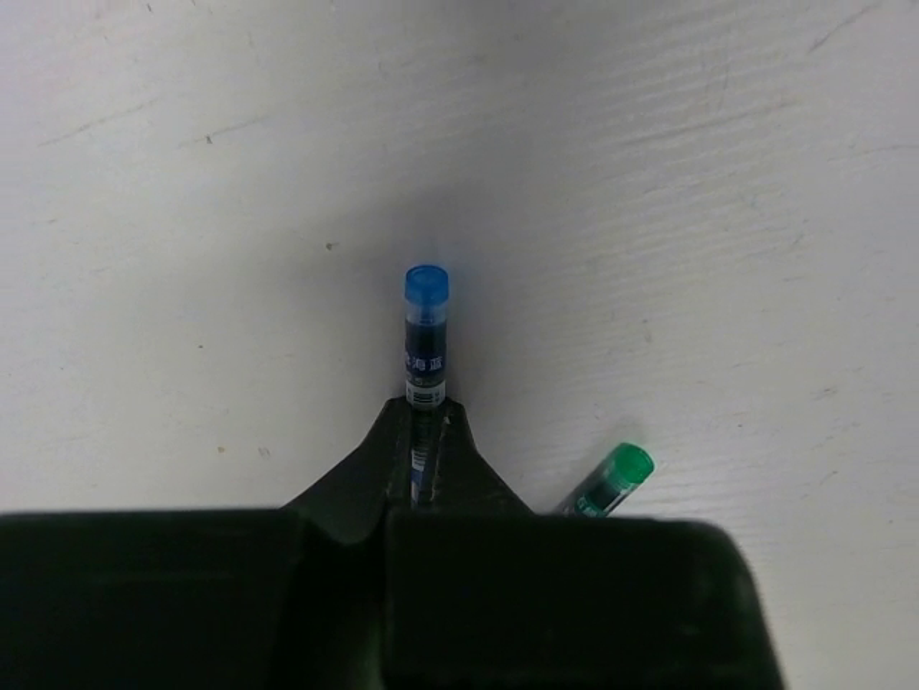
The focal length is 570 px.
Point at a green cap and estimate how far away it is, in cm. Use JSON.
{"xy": [629, 466], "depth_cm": 15.5}
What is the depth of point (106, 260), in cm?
13.2
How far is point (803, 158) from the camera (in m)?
0.107
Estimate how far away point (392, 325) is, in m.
0.137
